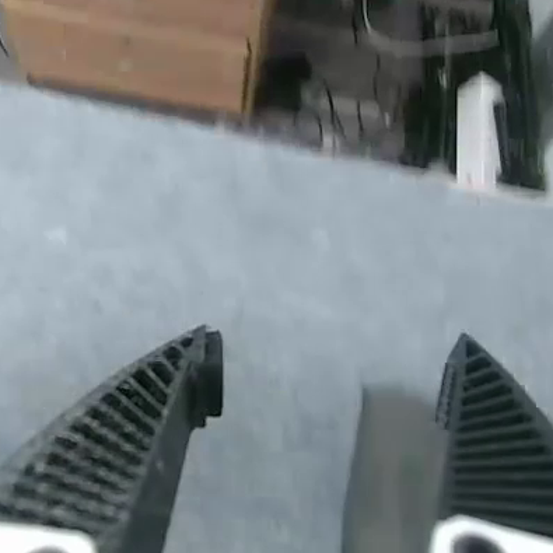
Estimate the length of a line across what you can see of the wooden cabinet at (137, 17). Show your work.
Physical size: about 52.2 cm
Opposite edges: (0, 17), (268, 17)
Apparent size = 268 - 0 = 268 px
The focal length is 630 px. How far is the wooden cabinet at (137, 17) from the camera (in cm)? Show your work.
Distance = focal length * physical size / apparent size = 630 * 52.2 / 268 = 122.7 cm
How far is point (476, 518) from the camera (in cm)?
8.1
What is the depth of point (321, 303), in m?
0.40
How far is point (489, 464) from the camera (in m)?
0.09
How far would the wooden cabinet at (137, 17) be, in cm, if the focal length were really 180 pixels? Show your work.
Distance = focal length * physical size / apparent size = 180 * 52.2 / 268 = 35.1 cm
